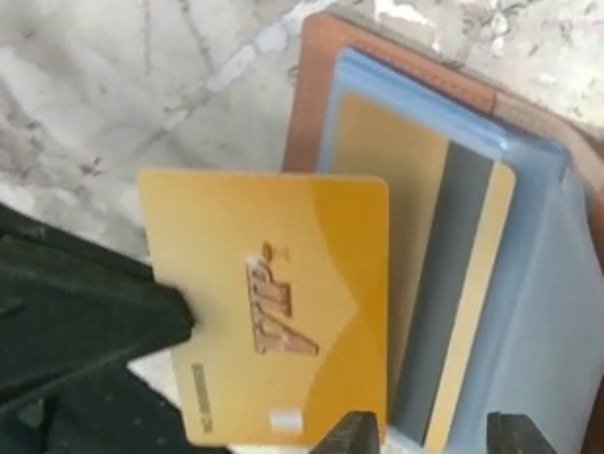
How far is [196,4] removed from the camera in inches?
10.58

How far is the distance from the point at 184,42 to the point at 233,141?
33 mm

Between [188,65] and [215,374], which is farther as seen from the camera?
[188,65]

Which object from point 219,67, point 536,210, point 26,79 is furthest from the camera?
point 26,79

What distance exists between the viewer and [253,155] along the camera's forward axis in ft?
0.879

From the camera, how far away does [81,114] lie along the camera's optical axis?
12.89 inches

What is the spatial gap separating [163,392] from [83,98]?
11.2 centimetres

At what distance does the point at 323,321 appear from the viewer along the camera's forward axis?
206 mm

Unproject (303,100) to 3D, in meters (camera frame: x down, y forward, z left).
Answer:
(-0.033, 0.238, -0.002)

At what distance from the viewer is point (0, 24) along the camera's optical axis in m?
0.350

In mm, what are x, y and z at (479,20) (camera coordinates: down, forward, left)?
(-48, 199, -42)

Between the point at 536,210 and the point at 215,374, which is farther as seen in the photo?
the point at 215,374

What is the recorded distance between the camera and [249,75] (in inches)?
10.24

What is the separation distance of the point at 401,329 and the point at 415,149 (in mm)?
48

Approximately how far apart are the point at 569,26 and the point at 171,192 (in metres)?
0.094

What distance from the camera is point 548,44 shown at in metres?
0.187

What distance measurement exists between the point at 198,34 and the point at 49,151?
10.6 cm

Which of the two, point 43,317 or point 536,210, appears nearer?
point 536,210

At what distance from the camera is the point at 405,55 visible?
8.41 inches

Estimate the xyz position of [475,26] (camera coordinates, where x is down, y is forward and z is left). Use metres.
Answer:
(-0.047, 0.200, -0.041)

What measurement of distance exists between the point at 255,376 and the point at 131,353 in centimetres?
3.0

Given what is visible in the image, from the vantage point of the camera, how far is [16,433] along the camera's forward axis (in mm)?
431

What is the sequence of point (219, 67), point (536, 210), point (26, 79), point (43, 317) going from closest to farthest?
1. point (536, 210)
2. point (43, 317)
3. point (219, 67)
4. point (26, 79)
